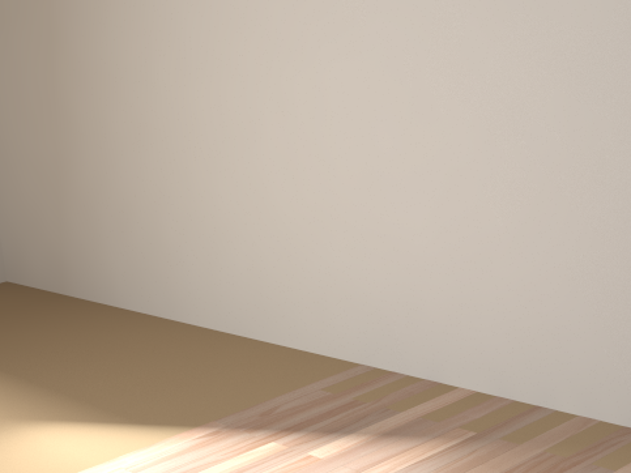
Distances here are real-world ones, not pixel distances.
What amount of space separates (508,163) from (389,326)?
0.91 metres

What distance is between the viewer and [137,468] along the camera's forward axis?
370 centimetres

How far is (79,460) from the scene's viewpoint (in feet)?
12.6

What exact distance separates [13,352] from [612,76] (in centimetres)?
314

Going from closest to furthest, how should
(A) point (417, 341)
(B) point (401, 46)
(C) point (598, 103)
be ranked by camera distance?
(C) point (598, 103), (B) point (401, 46), (A) point (417, 341)

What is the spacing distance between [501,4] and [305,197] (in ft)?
4.24

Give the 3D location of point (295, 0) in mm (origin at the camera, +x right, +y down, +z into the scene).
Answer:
(-74, -898, 4317)

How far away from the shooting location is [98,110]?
5658 mm

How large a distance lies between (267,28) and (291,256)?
0.93m

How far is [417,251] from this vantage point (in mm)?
4097

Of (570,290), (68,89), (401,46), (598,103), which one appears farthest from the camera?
(68,89)

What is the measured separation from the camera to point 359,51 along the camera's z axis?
4.10 m

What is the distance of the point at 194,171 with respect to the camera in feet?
16.8

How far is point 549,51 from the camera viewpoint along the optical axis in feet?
11.3

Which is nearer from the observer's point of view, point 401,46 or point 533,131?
point 533,131

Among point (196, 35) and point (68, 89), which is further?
point (68, 89)

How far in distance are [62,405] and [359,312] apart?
1180mm

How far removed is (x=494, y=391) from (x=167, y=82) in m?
2.11

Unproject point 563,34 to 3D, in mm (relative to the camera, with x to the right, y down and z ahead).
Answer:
(742, -603, 3395)

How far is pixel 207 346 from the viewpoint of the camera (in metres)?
4.98

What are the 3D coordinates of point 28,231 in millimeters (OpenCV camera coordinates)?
(-1633, -31, 6566)

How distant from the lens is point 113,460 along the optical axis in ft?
12.5

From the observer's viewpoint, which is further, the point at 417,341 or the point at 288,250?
the point at 288,250
